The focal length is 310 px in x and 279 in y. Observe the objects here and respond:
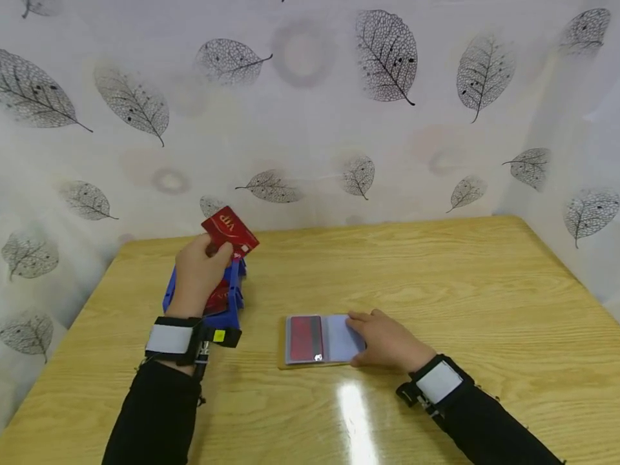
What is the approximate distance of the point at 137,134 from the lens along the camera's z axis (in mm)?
564

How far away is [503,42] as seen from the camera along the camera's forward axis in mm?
469

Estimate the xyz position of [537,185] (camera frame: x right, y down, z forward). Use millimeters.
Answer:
(509, -116, 664)

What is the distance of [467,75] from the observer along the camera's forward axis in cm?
50.1

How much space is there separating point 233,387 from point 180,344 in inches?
6.77

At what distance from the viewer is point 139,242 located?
745 mm

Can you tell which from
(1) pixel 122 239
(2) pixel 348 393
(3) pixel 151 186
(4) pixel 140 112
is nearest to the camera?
(2) pixel 348 393

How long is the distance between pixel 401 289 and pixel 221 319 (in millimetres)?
346

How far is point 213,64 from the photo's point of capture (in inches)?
18.73

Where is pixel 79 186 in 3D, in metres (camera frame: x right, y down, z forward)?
(-0.463, -0.102, 0.629)

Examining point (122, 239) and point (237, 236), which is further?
point (122, 239)

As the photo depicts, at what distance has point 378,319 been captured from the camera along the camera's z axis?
49.7cm

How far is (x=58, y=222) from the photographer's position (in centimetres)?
63.0

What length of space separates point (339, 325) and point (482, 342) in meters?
0.24

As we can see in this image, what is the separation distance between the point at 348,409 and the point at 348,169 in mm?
471

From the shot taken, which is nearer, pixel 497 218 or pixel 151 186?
pixel 151 186

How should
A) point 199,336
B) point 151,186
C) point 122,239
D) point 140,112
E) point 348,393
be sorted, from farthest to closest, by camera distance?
point 122,239 > point 151,186 > point 140,112 > point 348,393 > point 199,336

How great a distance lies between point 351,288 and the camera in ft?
2.02

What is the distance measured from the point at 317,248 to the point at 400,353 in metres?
0.34

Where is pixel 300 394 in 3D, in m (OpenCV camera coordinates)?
(-0.014, 0.274, 0.466)

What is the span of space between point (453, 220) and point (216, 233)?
0.58 m

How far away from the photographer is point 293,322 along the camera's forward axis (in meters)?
0.55

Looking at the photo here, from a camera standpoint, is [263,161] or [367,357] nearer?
[367,357]
